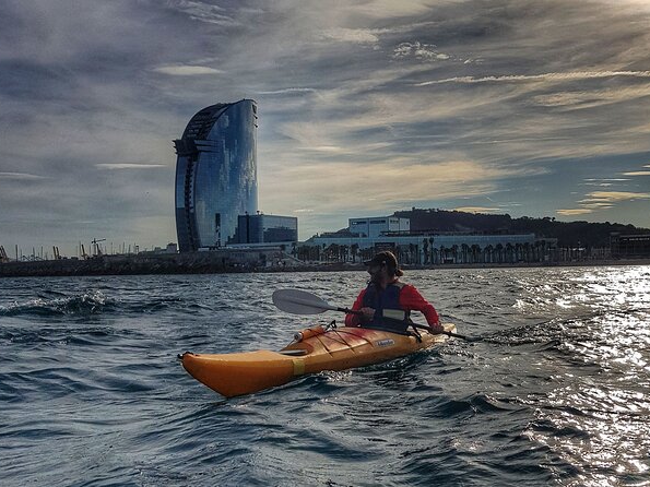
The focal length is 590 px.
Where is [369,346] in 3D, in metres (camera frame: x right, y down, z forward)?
(0.83, 1.90, 10.81)

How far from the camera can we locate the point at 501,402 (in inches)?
318

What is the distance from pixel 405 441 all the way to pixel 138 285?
198 feet

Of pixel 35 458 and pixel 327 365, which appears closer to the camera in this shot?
pixel 35 458

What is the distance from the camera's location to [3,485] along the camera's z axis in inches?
216

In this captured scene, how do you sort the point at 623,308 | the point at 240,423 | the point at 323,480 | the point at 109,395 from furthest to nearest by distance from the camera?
the point at 623,308 → the point at 109,395 → the point at 240,423 → the point at 323,480

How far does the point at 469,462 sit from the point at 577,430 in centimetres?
172

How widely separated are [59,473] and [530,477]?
4485 mm

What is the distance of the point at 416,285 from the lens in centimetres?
5294

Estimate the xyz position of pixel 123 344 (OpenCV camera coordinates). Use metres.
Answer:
(-5.20, 2.62, 15.27)

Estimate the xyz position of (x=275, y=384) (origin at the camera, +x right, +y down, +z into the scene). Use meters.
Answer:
(-0.77, 2.23, 9.27)

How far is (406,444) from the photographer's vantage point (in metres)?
6.40

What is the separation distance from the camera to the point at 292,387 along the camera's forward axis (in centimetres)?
926

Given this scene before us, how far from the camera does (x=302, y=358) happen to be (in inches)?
377

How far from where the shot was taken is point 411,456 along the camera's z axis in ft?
19.7

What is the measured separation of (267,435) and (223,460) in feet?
3.06

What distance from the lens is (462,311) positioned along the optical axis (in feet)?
76.1

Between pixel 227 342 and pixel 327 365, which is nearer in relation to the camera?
pixel 327 365

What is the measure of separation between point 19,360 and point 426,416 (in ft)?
30.2

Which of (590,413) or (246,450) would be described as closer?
(246,450)

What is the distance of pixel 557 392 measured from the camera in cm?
863

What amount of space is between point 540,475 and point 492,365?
18.9ft

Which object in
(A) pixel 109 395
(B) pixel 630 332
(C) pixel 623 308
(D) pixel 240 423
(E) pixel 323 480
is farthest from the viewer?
(C) pixel 623 308
